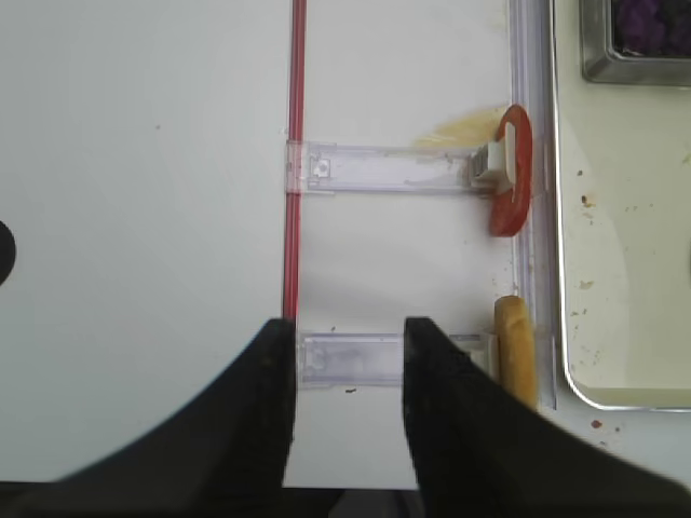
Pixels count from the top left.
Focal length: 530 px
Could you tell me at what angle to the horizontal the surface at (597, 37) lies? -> 89 deg
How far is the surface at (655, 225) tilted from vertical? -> 89 deg
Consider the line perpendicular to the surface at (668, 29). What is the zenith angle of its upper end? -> 11 deg
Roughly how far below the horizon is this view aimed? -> 85 deg
